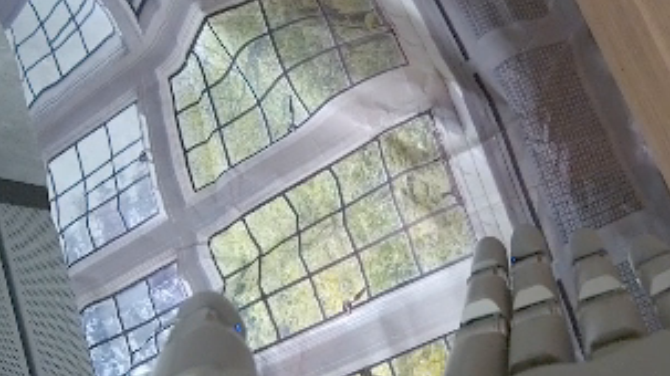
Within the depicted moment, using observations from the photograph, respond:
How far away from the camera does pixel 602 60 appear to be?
549 millimetres

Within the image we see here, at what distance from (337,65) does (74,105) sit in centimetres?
48.9

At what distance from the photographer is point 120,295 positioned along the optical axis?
803 millimetres

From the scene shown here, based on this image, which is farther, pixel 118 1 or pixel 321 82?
pixel 118 1

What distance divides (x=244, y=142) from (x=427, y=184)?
265 mm

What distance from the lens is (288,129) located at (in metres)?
0.656

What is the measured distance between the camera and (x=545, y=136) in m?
0.516

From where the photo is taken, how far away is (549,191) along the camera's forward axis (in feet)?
1.644

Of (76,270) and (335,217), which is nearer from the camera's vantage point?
(335,217)

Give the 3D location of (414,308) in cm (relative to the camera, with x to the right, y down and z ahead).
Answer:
(9.0, 12.4, 53.6)

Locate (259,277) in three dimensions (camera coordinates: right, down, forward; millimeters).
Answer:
(-88, 107, 657)

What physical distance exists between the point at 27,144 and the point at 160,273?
1.068 metres

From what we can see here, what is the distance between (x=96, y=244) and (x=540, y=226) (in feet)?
2.121

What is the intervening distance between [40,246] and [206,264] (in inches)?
47.76

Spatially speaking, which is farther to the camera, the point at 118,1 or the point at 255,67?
the point at 118,1

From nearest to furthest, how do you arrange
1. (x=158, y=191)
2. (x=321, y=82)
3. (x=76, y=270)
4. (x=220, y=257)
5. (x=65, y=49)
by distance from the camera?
(x=321, y=82) → (x=220, y=257) → (x=158, y=191) → (x=76, y=270) → (x=65, y=49)

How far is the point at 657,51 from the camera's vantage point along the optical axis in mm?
376

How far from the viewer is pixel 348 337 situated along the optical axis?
0.576 metres

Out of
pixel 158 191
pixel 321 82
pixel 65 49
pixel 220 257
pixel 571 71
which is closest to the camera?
pixel 571 71

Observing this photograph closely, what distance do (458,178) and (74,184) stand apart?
2.029 feet

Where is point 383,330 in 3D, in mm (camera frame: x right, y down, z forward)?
(57, 150, 552)

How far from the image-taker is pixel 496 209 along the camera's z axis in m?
0.515

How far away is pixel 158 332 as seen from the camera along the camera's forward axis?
0.760m
